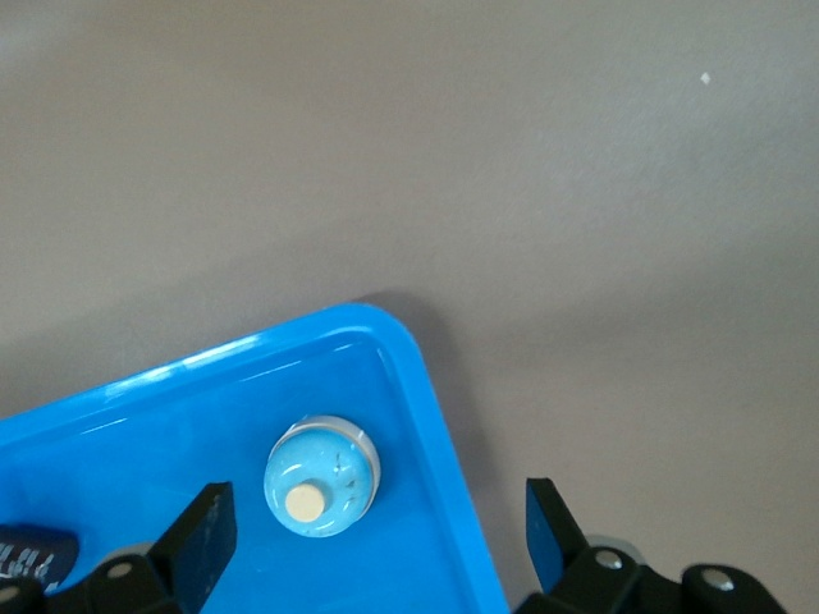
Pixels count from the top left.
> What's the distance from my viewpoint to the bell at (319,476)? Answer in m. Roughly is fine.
Approximately 0.26 m.
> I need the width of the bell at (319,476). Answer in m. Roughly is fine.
Approximately 0.06 m.
